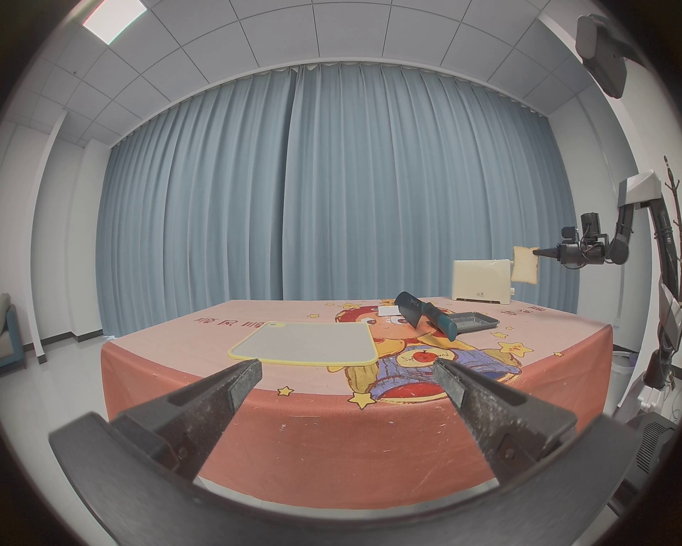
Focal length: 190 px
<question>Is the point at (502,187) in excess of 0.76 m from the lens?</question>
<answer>yep</answer>
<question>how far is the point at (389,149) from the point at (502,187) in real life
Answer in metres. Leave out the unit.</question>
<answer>1.02</answer>
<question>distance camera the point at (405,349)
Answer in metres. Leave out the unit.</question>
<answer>0.29</answer>
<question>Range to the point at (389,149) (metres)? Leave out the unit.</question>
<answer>1.18</answer>
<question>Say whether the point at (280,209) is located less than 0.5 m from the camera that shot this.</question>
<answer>nope</answer>
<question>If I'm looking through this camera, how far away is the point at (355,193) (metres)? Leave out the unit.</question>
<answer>1.20</answer>
